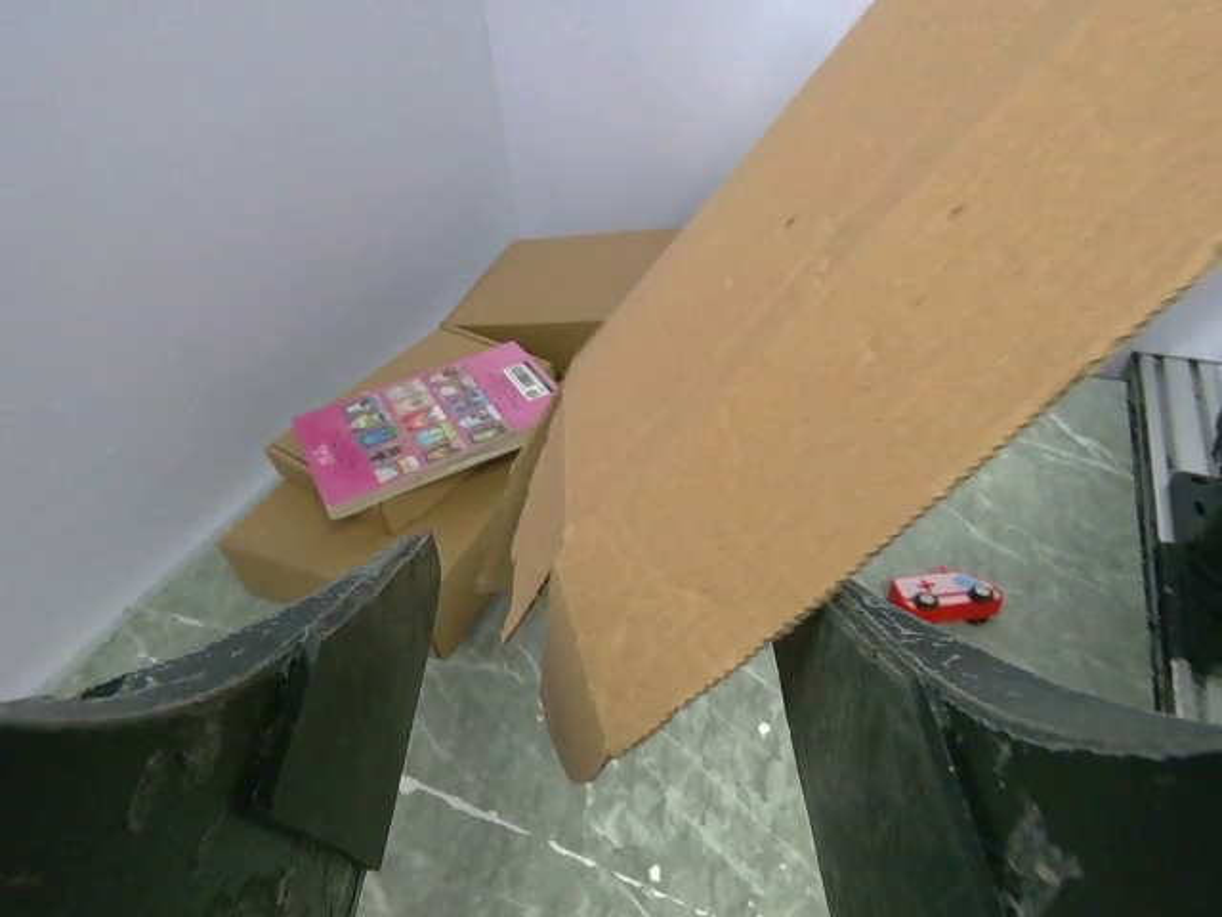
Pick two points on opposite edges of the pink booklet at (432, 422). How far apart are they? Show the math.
Real size ≈ 19.7 cm
Opposite edges: (311, 471), (549, 376)
Size in pixels = √((549 − 311)² + (471 − 376)²) = 256 px
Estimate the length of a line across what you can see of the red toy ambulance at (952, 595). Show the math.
Real size ≈ 7.5 cm
Opposite edges: (888, 592), (1003, 598)
Size in pixels = √((1003 − 888)² + (598 − 592)²) = 115 px
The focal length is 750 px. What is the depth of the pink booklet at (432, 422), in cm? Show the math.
Depth = focal length × real size ÷ size in pixels = 750 × 19.7 ÷ 256 = 57.7 cm
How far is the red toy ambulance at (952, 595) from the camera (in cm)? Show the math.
Depth = focal length × real size ÷ size in pixels = 750 × 7.5 ÷ 115 = 48.9 cm
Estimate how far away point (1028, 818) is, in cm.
6.4
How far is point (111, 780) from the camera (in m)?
0.059
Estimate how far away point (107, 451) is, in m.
0.557
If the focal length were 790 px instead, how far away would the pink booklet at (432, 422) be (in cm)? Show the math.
Depth = focal length × real size ÷ size in pixels = 790 × 19.7 ÷ 256 = 60.8 cm
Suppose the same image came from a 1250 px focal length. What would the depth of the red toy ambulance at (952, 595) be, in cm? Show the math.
Depth = focal length × real size ÷ size in pixels = 1250 × 7.5 ÷ 115 = 81.5 cm
